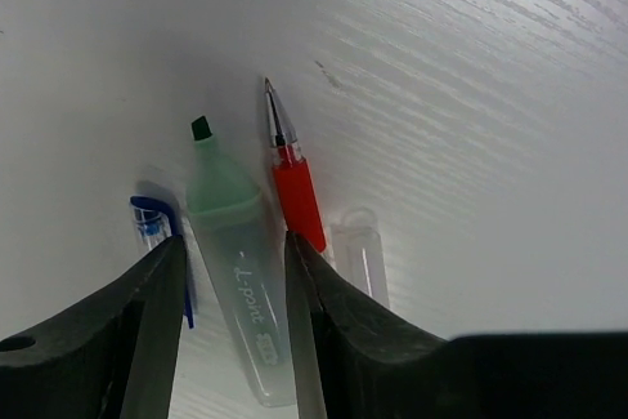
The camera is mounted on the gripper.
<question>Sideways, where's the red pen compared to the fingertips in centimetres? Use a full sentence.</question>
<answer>Relative to the jaws, the side-to-side position of the red pen is 1.7 cm to the right.</answer>
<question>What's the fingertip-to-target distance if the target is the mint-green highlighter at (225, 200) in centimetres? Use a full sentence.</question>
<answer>The straight-line distance between the gripper tips and the mint-green highlighter is 1.3 cm.</answer>
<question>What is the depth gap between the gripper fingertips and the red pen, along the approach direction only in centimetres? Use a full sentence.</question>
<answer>Looking down the gripper's axis, the fingertips are behind the red pen by 1.5 cm.</answer>
